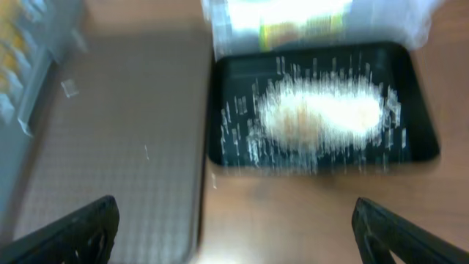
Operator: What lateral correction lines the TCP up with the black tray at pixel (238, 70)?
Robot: Right 0.008 m.
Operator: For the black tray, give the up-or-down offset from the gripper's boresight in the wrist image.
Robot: Up 0.001 m.
